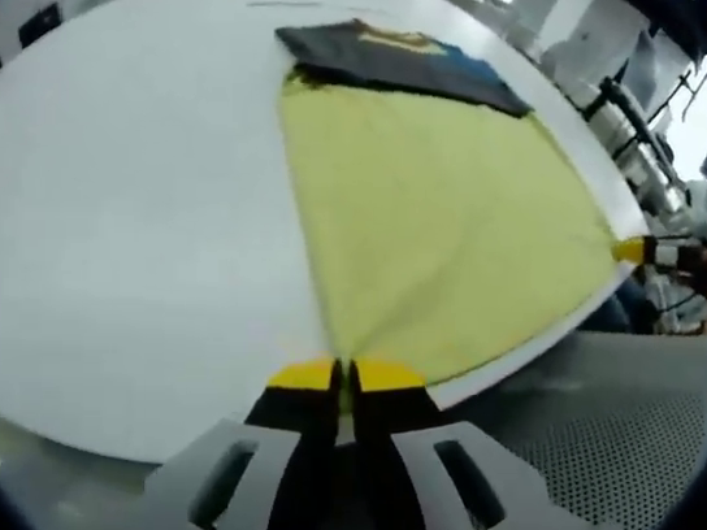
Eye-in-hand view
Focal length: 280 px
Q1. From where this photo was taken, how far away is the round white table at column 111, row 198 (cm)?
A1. 12.2 cm.

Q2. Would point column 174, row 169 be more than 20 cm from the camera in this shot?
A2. No.

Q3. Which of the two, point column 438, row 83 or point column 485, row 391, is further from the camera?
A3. Point column 438, row 83.

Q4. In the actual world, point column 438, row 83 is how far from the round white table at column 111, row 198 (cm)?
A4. 31.6 cm.

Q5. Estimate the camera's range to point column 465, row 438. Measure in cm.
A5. 5.9 cm.

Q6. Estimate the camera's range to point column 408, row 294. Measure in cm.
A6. 14.2 cm.

